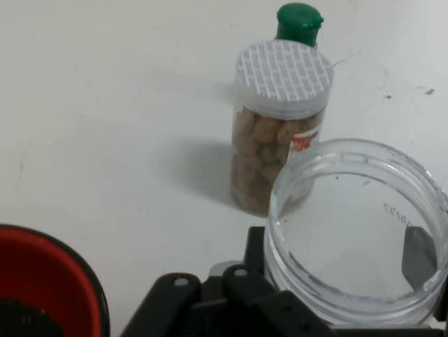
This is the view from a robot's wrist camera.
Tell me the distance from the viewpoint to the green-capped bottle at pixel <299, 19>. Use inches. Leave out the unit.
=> 15.5
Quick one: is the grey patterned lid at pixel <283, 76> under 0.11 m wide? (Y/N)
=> Y
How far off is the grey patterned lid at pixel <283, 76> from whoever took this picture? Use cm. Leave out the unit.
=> 31.4
